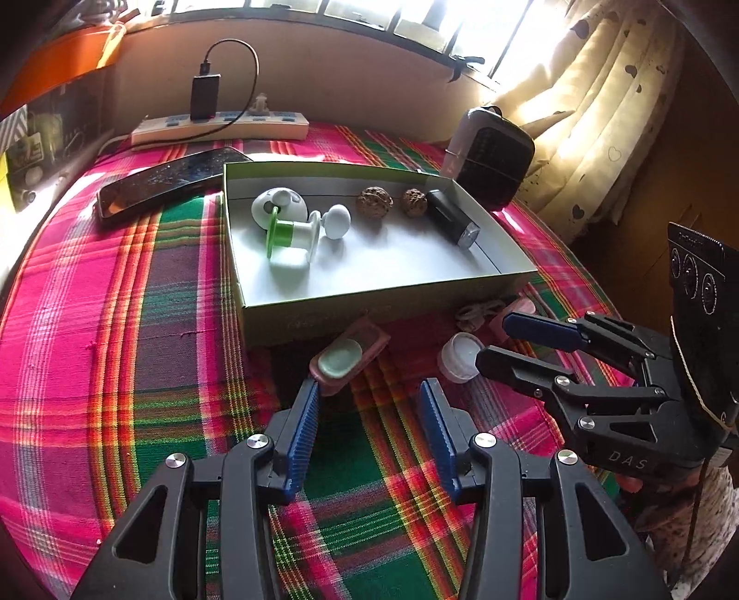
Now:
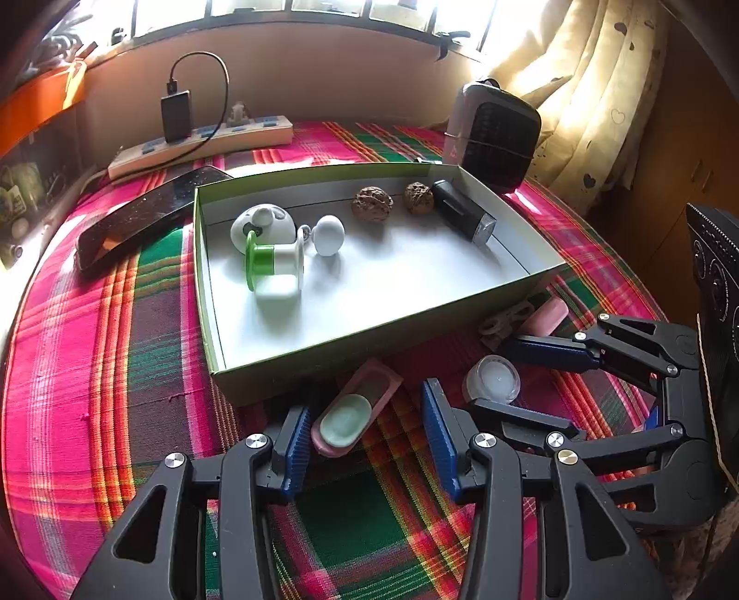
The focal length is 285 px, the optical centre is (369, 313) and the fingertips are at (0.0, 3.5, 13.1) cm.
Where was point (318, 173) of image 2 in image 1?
[330, 169]
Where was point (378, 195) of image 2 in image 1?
[381, 194]
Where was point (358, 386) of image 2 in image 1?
[352, 334]
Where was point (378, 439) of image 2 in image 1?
[364, 387]
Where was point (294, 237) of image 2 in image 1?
[306, 219]
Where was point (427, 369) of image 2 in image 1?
[410, 339]
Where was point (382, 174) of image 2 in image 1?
[385, 178]
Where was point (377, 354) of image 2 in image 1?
[370, 317]
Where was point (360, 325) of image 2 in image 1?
[361, 289]
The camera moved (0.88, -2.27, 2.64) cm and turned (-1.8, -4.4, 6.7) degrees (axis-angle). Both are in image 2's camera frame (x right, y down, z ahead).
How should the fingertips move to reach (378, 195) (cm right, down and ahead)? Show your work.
In image 1: (381, 194)
Lens distortion: too large to triangulate
Estimated depth ≈ 19.2 cm
Right of the camera ≈ 0.6 cm
Down from the camera ≈ -8.5 cm
Offset = (right, down, depth) − fingertips = (0.6, -8.5, 19.2) − (0.0, 3.5, 13.1) = (0.6, -12.0, 6.1) cm
Would the fingertips close on that exact spot? no
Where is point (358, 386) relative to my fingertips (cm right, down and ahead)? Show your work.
In image 1: (352, 334)
Lens distortion: small
Corrected for the turn = (352, 334) rotated by (1.8, 4.4, -6.7) degrees = (376, 326)
Shift in y = 326 − 386 = -60 px
Pixels from centre = 326 − 313 = 13 px
Depth = (focal length × move down − pixels from centre × move ahead) ÷ shift = (285 × (-2.27) − 13 × 2.64) ÷ (-60) = (-646.95 − 34.32) ÷ (-60) = -681.27 ÷ (-60) = 11.4 cm
Right of the camera = (x − centre x) × depth ÷ focal length = (358 − 369) × 11.4 ÷ 285 = -0.4 cm
Down from the camera = (y − centre y) × depth ÷ focal length = (386 − 313) × 11.4 ÷ 285 = 2.9 cm
Offset = (right, down, depth) − fingertips = (-0.4, 2.9, 11.4) − (0.0, 3.5, 13.1) = (-0.4, -0.6, -1.7) cm
Would the fingertips close on that exact spot? yes
